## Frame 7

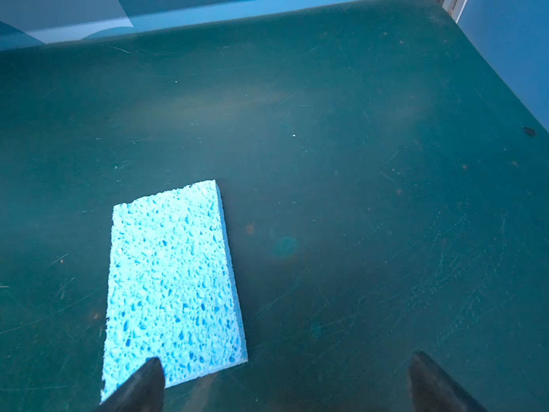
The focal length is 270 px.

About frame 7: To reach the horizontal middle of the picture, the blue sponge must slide right.
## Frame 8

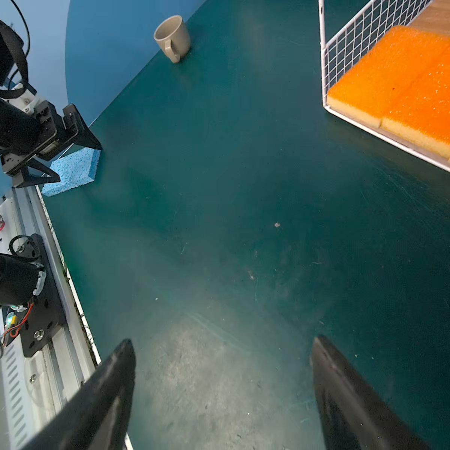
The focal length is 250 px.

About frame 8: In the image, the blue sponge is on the left.
